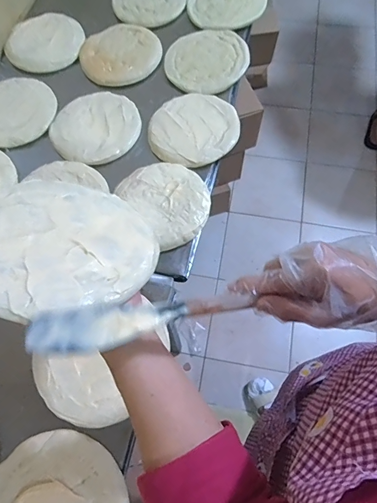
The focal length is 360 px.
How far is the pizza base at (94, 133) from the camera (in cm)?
82.9
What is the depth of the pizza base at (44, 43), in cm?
94.9
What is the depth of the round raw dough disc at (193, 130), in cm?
80.4
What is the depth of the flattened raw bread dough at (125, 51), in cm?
92.5
